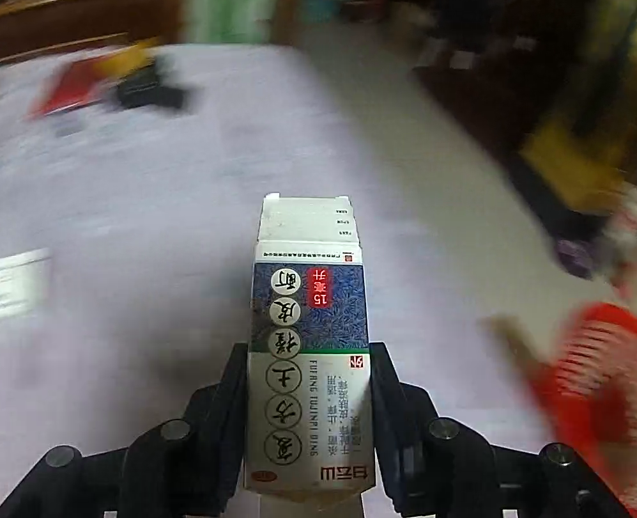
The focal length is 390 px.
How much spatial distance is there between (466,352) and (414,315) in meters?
0.047

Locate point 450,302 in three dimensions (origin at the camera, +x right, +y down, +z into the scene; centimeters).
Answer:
(10.3, 3.4, 29.4)

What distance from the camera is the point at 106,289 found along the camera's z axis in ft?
0.802

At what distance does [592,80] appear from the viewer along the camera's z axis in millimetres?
1340

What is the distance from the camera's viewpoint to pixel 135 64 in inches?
17.08

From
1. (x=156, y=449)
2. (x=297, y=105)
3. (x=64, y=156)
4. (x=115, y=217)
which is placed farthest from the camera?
(x=297, y=105)

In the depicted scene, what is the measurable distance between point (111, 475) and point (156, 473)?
15 mm

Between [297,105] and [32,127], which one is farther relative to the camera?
[297,105]

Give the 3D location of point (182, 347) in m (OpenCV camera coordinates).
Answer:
(-0.084, 0.055, 0.230)

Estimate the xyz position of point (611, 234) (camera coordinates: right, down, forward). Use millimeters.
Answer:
(1632, -129, 1738)

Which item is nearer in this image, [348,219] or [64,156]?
[348,219]

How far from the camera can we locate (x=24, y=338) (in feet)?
0.668

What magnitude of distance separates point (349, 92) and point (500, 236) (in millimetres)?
1338

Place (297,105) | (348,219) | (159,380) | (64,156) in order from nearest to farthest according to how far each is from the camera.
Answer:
(348,219), (159,380), (64,156), (297,105)

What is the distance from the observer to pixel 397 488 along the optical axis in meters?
0.070

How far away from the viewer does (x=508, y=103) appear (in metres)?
2.240

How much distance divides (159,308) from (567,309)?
1.691 meters

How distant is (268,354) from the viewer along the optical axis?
0.104 m

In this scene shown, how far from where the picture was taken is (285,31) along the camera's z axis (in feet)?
2.608

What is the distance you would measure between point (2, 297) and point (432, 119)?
8.216 feet

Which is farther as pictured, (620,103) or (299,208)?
(620,103)

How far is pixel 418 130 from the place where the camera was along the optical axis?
218.1cm
